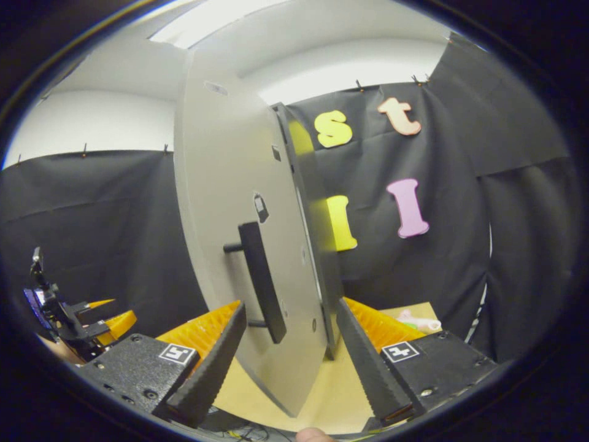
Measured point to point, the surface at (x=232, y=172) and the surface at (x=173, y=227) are 94.8 cm apart.
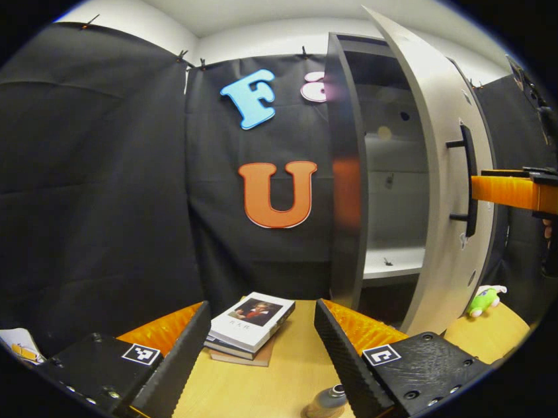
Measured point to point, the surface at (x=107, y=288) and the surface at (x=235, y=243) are 56.6 cm apart.
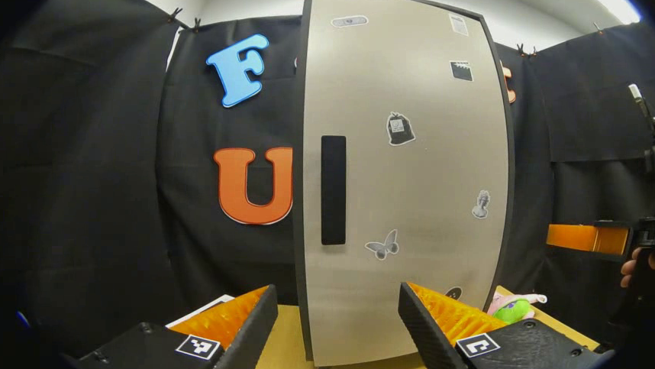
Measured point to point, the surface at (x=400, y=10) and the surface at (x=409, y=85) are 18.3 cm apart.
